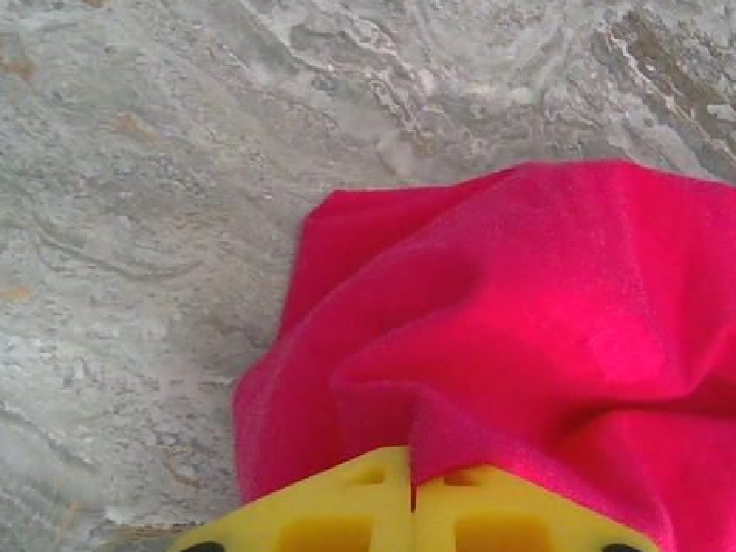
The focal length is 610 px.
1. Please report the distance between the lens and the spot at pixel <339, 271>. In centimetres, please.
The camera is 20.3 centimetres from the spot at pixel <339, 271>.
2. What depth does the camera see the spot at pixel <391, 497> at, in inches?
Depth: 2.9 inches.
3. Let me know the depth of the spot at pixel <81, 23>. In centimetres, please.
20.2 centimetres or so.
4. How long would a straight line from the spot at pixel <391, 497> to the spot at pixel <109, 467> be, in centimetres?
That's roughly 14.3 centimetres.
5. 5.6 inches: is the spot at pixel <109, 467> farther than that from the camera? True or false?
True.
